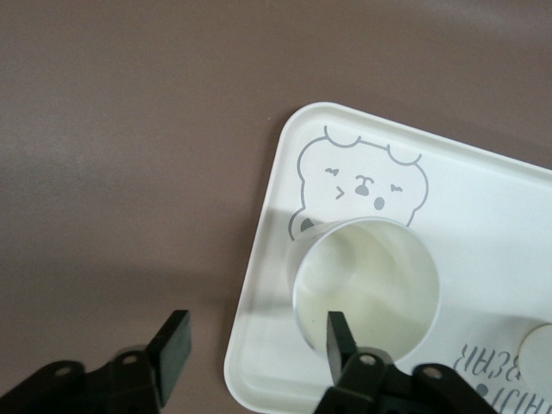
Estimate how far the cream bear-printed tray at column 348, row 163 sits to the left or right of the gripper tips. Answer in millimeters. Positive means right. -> +60
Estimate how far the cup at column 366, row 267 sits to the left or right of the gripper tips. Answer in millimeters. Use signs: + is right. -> +73
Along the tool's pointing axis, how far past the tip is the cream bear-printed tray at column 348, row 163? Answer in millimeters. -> 86
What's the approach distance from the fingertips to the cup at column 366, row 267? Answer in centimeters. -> 7.6
